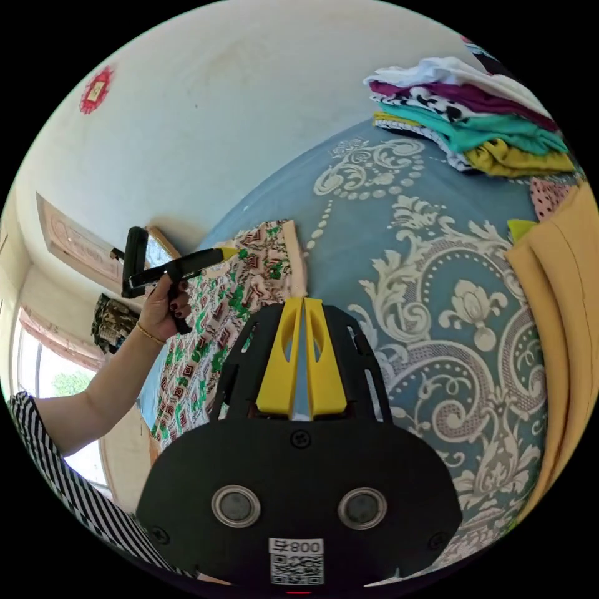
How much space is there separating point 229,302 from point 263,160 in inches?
24.87

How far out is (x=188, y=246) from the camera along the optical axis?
3.329 ft

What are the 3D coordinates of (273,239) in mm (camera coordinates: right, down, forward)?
(-54, -143, 368)

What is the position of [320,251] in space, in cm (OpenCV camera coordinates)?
(3.6, -8.6, 27.4)

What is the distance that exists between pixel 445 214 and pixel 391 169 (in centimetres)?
16.6

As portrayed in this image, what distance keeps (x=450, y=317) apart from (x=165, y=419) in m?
0.806

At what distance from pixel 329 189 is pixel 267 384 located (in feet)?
1.306

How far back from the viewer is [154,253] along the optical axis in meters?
0.943

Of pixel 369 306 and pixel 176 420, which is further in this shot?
pixel 176 420

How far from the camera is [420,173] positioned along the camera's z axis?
0.661ft

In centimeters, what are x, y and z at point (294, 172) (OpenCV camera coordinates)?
(-1.4, -45.0, 49.9)

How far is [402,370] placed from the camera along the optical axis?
0.141 metres

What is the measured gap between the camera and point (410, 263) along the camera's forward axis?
171 millimetres

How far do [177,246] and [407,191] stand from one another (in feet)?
4.267

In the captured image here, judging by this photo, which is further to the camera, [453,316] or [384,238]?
[384,238]

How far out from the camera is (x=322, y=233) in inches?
11.37

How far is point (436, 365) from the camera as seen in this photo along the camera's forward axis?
123 mm

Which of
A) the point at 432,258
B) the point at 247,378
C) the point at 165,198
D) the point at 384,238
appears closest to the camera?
the point at 247,378

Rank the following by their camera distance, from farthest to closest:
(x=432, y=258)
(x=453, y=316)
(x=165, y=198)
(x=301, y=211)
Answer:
(x=165, y=198), (x=301, y=211), (x=432, y=258), (x=453, y=316)

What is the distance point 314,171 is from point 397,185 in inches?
11.39

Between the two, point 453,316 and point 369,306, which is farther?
point 369,306

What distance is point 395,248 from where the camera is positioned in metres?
0.190

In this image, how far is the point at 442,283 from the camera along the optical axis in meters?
0.142
